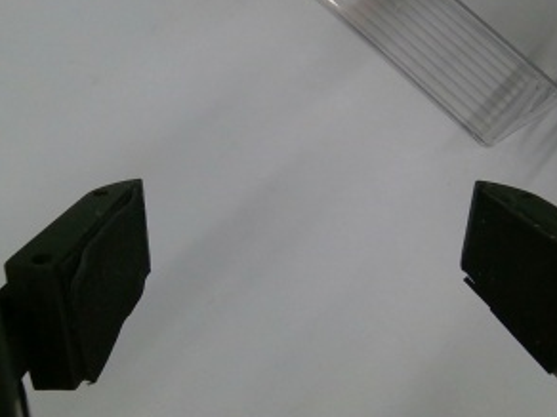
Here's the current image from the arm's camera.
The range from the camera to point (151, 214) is 247 mm.
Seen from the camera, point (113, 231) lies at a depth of 84 mm.
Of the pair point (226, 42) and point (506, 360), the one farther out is point (226, 42).
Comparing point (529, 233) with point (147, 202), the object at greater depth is point (147, 202).
